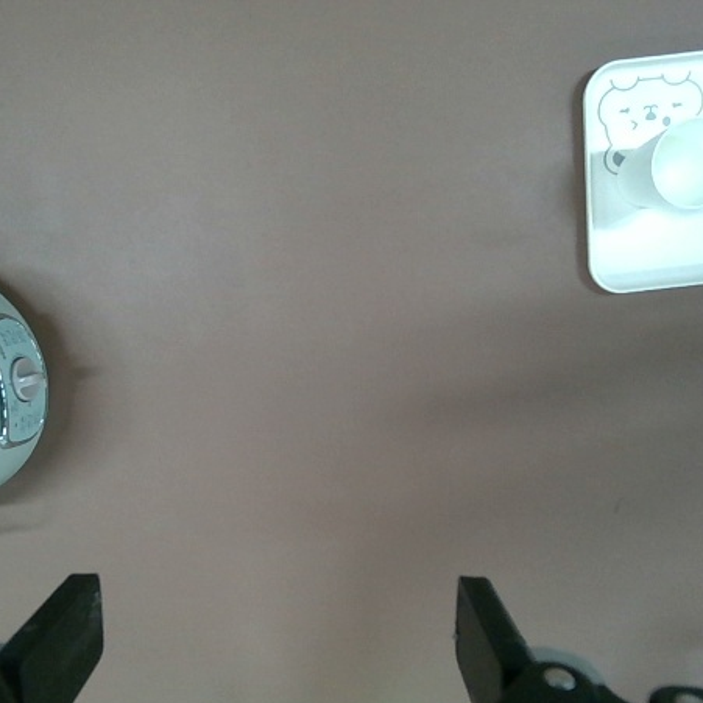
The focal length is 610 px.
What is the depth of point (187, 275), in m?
0.616
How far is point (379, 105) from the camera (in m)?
0.588
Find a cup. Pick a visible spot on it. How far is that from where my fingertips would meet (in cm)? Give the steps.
Where the fingertips would meet: at (278, 609), depth ≈ 16.4 cm
Cup: at (688, 167), depth ≈ 54.5 cm
Ahead = object depth − fingertip depth = 54.5 − 16.4 = 38.1 cm
Right of the fingertips ≈ 34.9 cm
Down from the fingertips ≈ -25.7 cm
Total distance = √(ahead² + right² + down²) = √(38.1² + 34.9² + (-25.7)²) = 57.7 cm
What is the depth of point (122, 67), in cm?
58.1
